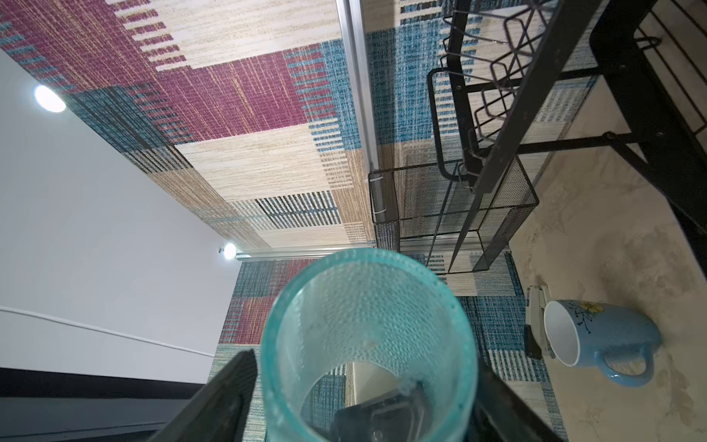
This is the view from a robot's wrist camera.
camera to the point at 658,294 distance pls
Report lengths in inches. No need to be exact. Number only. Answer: 13
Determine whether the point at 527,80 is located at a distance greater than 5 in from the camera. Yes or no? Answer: Yes.
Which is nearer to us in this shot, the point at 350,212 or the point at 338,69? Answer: point at 338,69
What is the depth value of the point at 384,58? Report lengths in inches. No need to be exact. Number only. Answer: 17
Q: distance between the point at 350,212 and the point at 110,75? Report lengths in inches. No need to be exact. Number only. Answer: 22
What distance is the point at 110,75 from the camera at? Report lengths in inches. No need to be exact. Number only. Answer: 18
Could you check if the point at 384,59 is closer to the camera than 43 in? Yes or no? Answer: Yes.
